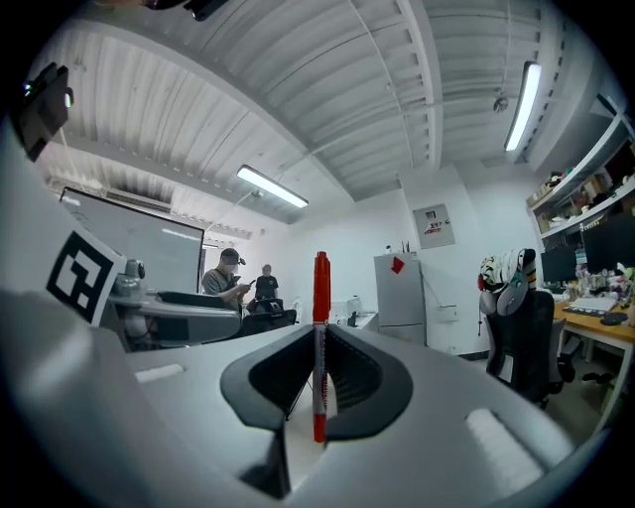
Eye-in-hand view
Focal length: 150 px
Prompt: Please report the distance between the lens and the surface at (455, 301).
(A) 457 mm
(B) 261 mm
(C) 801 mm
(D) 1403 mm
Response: D

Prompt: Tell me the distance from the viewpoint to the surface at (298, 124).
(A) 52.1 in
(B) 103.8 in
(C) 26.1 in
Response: A

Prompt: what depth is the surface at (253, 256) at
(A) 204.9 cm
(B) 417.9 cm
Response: B

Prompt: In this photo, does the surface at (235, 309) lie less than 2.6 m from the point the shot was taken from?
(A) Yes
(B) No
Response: A

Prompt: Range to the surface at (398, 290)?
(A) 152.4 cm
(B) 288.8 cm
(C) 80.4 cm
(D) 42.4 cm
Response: A

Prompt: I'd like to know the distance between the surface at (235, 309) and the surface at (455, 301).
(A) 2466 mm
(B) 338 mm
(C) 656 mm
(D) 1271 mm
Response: A

